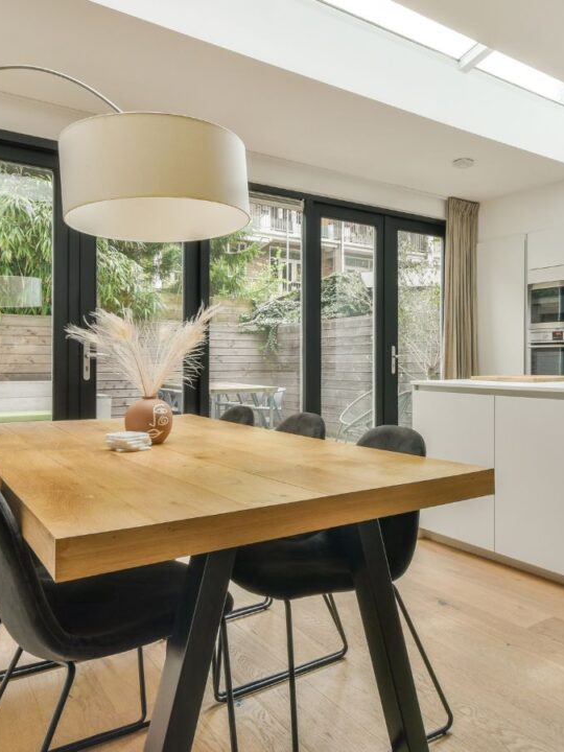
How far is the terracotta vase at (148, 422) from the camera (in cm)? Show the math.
Opposite edges: (124, 420), (173, 420)
Physical span ≈ 15.5 cm
Span in pixels = 173 − 124 = 49 px
Focal length ≈ 640 px
Depth = focal length × physical span ÷ span in pixels = 640 × 15.5 ÷ 49 = 202.4 cm
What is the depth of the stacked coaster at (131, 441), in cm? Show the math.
Opposite edges: (105, 441), (152, 442)
Physical span ≈ 13.8 cm
Span in pixels = √((152 − 105)² + (442 − 441)²) = 47 px
Depth = focal length × physical span ÷ span in pixels = 640 × 13.8 ÷ 47 = 187.9 cm
